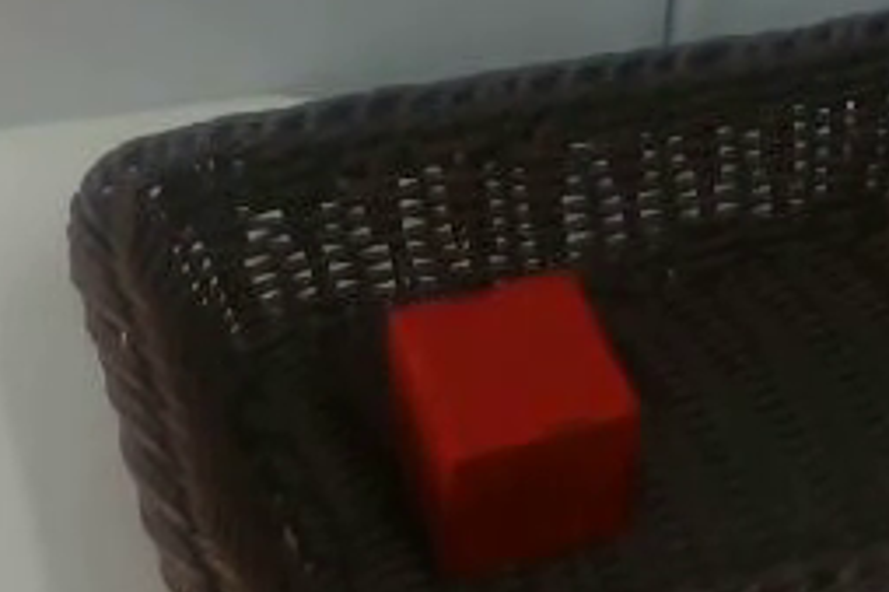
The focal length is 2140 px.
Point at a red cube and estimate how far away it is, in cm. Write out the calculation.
Pixel: (512, 418)
Edge pixels: (486, 287), (556, 555)
Size in the image = √((556 − 486)² + (555 − 287)²) = 277 px
True size ≈ 7.0 cm
Depth = focal length × true size ÷ size in the image = 2140 × 7.0 ÷ 277 = 54.1 cm
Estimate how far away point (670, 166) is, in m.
0.608
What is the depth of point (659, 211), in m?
0.614
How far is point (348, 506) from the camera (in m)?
0.558
